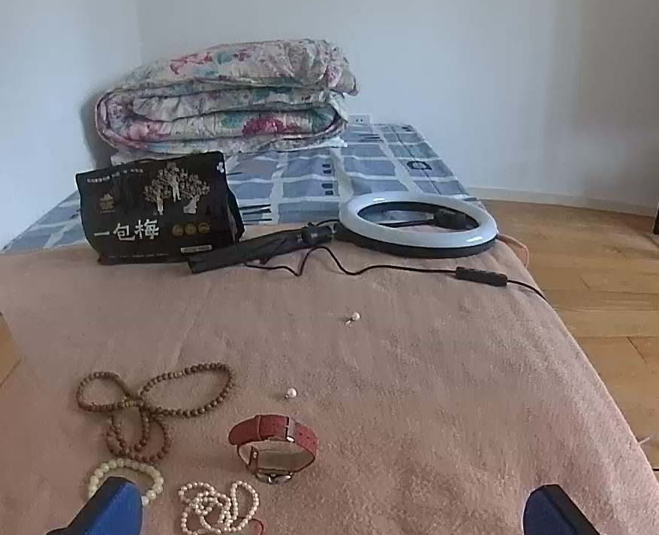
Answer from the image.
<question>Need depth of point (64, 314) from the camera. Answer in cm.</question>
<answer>Approximately 53.9 centimetres.</answer>
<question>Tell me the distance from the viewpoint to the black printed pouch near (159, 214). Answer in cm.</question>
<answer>Approximately 62.6 centimetres.</answer>
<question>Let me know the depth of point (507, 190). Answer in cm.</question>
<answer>Approximately 183.9 centimetres.</answer>
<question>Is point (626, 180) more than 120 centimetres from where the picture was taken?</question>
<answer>Yes.</answer>
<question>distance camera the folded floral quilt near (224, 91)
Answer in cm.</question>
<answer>Approximately 121.2 centimetres.</answer>
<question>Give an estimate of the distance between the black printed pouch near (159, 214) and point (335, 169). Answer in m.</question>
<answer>Approximately 0.561 metres.</answer>
